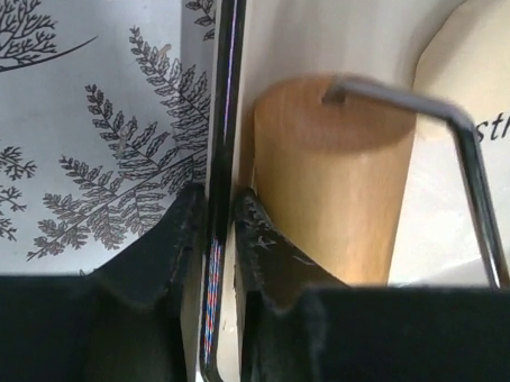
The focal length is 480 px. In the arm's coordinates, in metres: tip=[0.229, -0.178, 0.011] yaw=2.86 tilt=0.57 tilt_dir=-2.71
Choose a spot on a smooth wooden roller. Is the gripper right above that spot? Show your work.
Smooth wooden roller: pixel (331, 147)
Going straight down, the gripper lands at: (216, 197)
Offset right in the picture ~ 0.014 m
Offset up in the picture ~ 0.032 m
Picture right, in the arm's axes = (cos(yaw), sin(yaw)) = (cos(2.86), sin(2.86)) = (-0.961, 0.278)
Picture up, in the arm's axes = (-sin(yaw), cos(yaw)) = (-0.278, -0.961)
Move = offset right * picture right + offset up * picture up = 0.014 * (-0.961, 0.278) + 0.032 * (-0.278, -0.961) = (-0.022, -0.027) m
Goal = tip + move = (0.229, -0.178) + (-0.022, -0.027) = (0.207, -0.205) m
Length of the move = sqrt((-0.022)**2 + (-0.027)**2) = 0.035 m
Lined up (within 0.02 m)? 0.035 >= 0.02, so no
